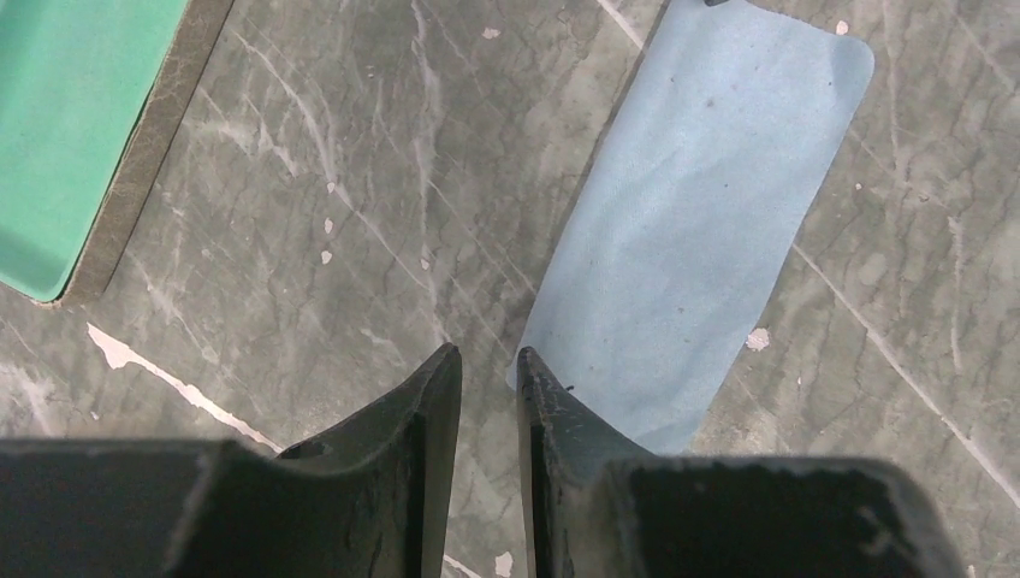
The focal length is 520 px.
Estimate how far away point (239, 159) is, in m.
0.184
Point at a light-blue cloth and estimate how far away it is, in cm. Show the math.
Position in the image: (724, 137)
Endpoints: (592, 169), (784, 259)
Span in pixels = √((784 − 592)² + (259 − 169)²) = 212 px
Physical span ≈ 6.6 cm
Distance from the camera = focal length × physical span / span in pixels = 520 × 6.6 / 212 = 16.2 cm
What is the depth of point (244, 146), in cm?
18.3
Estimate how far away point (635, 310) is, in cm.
16.7
